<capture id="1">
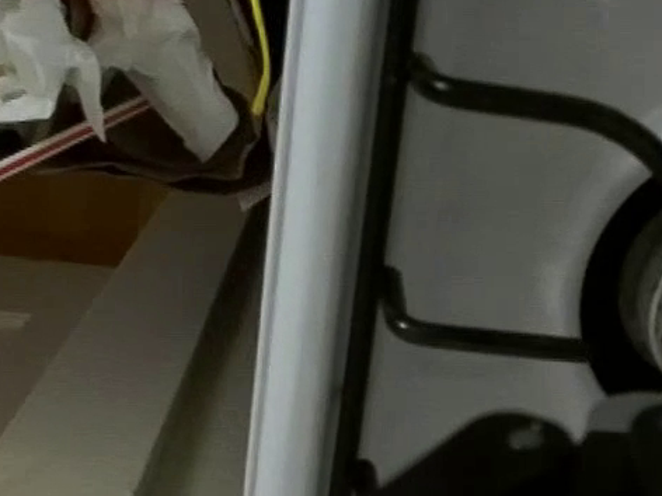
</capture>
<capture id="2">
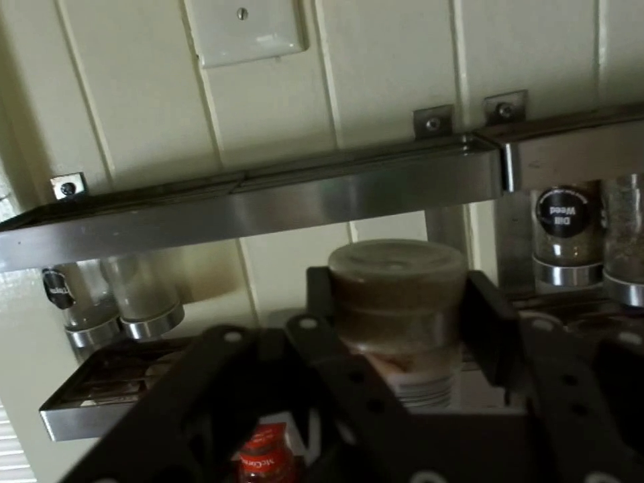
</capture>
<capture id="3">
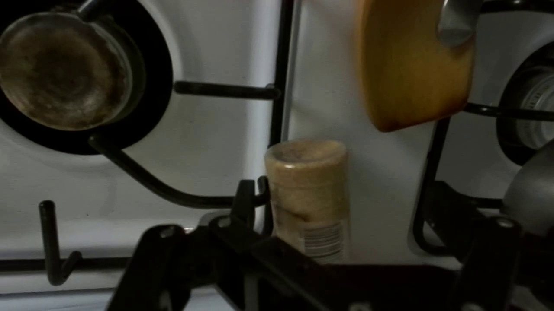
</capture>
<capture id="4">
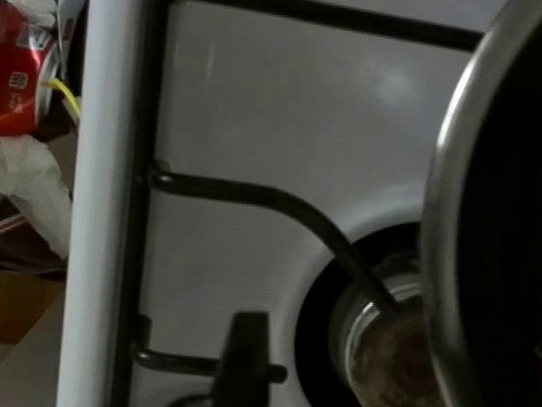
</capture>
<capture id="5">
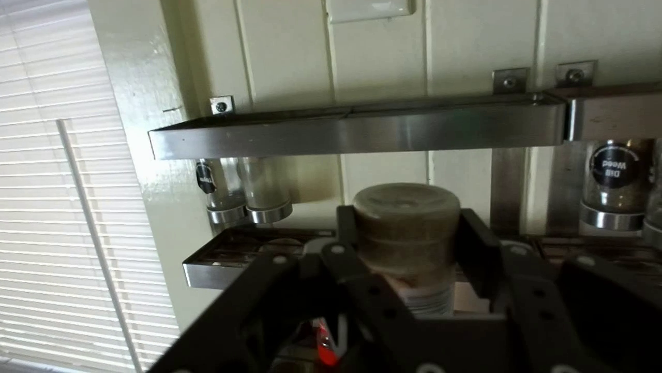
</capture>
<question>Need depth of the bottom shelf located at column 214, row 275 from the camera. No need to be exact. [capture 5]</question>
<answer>34 centimetres</answer>
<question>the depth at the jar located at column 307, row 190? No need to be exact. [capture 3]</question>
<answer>15 centimetres</answer>
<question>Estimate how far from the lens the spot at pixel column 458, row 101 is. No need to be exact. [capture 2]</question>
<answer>32 centimetres</answer>
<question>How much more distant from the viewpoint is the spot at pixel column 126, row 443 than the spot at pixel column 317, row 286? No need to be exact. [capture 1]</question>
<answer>37 centimetres</answer>
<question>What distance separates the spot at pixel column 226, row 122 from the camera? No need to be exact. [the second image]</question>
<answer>33 centimetres</answer>
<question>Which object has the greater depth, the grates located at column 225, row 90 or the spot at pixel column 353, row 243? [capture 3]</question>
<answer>the spot at pixel column 353, row 243</answer>
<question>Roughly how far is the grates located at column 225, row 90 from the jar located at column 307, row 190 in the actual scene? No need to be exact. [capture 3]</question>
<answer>6 centimetres</answer>
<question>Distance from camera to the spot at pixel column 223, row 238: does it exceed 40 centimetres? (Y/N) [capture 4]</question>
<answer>N</answer>
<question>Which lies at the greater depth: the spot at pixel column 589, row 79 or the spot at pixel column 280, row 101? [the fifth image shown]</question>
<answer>the spot at pixel column 280, row 101</answer>
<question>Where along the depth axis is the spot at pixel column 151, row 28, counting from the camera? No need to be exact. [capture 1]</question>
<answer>53 centimetres</answer>
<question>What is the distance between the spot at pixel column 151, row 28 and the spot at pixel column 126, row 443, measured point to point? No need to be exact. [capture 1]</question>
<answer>25 centimetres</answer>
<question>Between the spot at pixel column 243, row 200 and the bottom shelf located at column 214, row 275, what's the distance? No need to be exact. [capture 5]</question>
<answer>7 centimetres</answer>
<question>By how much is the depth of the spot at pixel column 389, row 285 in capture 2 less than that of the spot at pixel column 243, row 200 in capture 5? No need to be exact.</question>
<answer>22 centimetres</answer>
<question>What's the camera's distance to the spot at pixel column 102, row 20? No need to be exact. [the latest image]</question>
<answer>36 centimetres</answer>
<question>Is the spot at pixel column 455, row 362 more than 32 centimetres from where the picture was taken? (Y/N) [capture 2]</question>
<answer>N</answer>
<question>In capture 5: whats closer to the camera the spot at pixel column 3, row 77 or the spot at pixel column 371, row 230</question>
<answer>the spot at pixel column 371, row 230</answer>
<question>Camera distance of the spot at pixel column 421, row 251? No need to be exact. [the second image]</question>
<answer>17 centimetres</answer>
